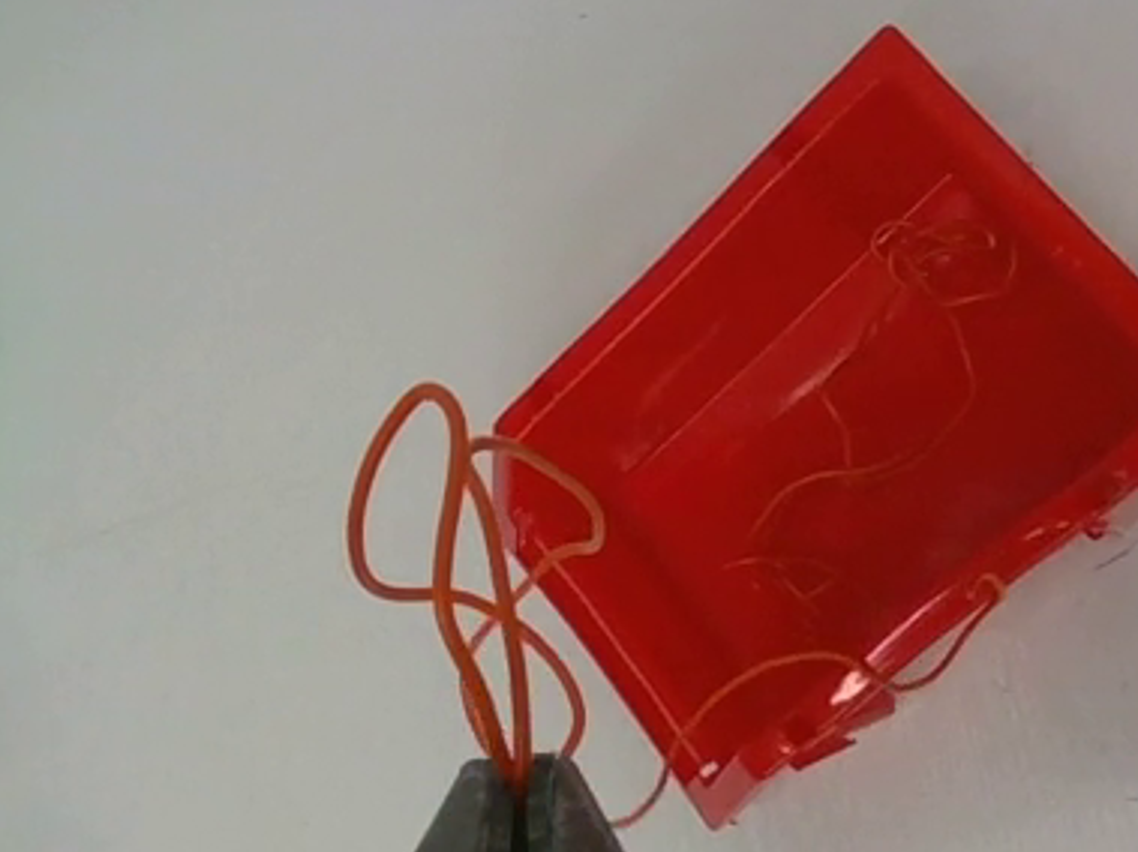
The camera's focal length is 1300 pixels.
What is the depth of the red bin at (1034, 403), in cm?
34.5
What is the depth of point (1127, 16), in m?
0.347
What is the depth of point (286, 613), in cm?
49.7
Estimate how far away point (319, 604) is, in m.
0.489
